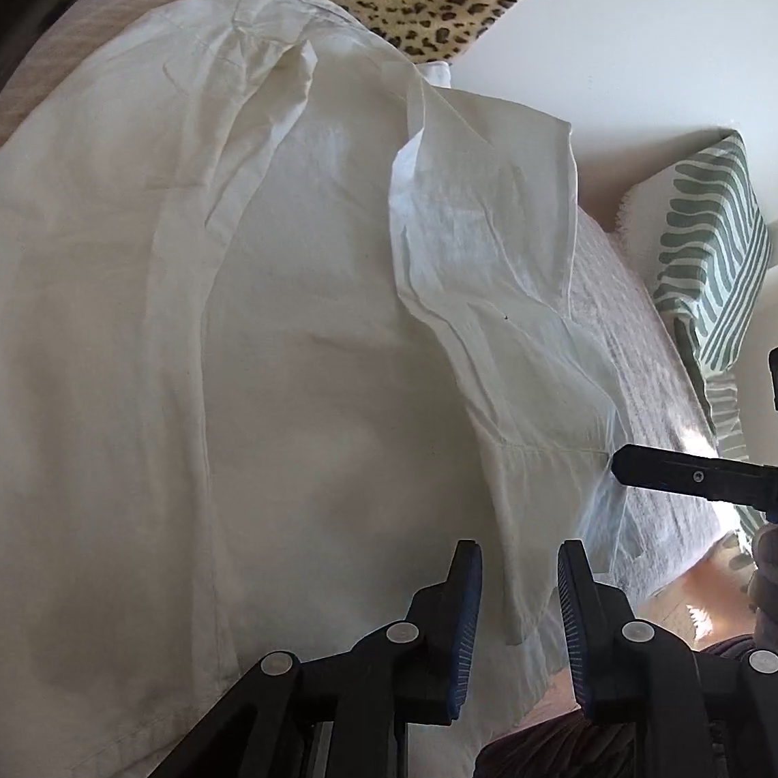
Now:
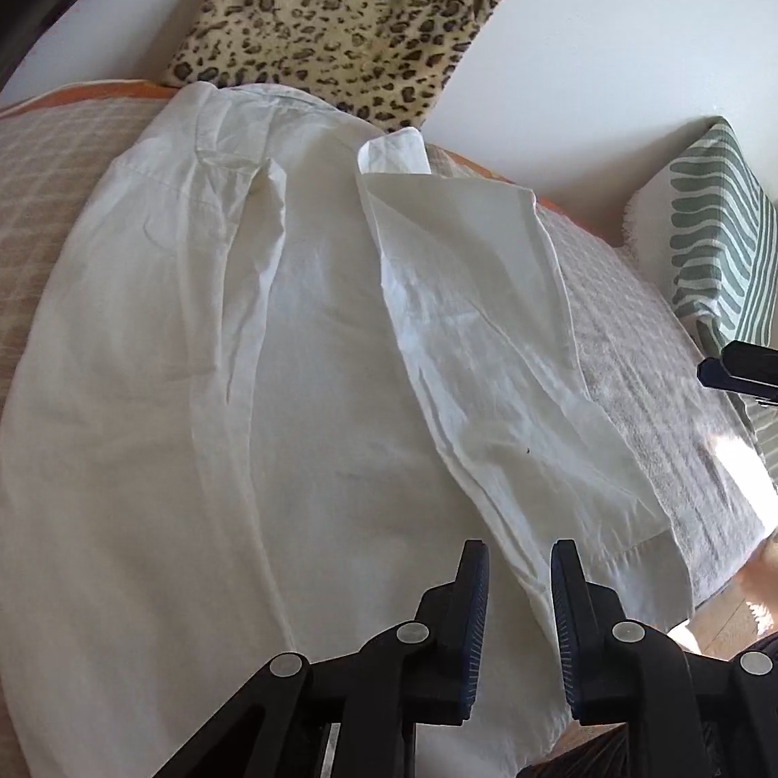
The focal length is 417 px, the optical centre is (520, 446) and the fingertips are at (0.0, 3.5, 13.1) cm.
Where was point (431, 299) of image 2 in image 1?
[438, 187]
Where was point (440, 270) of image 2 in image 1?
[458, 163]
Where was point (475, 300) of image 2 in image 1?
[485, 199]
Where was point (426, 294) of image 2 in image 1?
[434, 181]
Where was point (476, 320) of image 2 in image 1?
[477, 219]
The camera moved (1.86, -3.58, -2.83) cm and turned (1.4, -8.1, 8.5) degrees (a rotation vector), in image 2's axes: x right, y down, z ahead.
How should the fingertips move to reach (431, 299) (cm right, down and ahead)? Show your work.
Match in image 1: (438, 187)
Lens distortion: too large to triangulate
Depth: about 24.0 cm
Right of the camera: about -5.4 cm
Down from the camera: about -9.0 cm
Offset = (right, down, depth) - fingertips = (-5.4, -9.0, 24.0) - (0.0, 3.5, 13.1) = (-5.4, -12.5, 10.9) cm
Between the fingers? no
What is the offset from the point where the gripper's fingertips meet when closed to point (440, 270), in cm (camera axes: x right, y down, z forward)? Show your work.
Match in image 1: (458, 163)
Lens distortion: too large to triangulate
Depth: about 25.2 cm
Right of the camera: about -5.3 cm
Down from the camera: about -11.5 cm
Offset = (right, down, depth) - fingertips = (-5.3, -11.5, 25.2) - (0.0, 3.5, 13.1) = (-5.3, -15.0, 12.1) cm
Between the fingers? no
